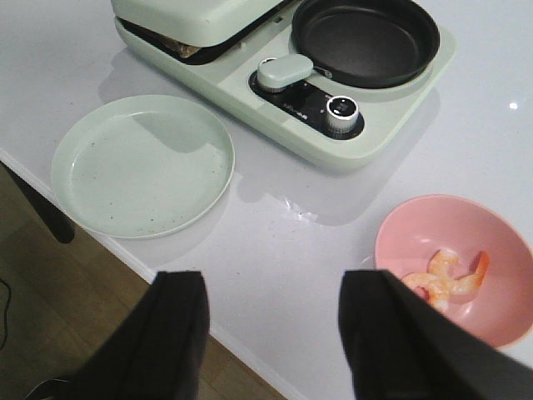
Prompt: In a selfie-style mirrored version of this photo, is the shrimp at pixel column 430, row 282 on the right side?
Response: No.

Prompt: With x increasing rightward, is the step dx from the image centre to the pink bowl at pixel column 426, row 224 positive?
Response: Yes.

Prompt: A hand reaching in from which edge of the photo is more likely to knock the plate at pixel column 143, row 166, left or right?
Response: Left.

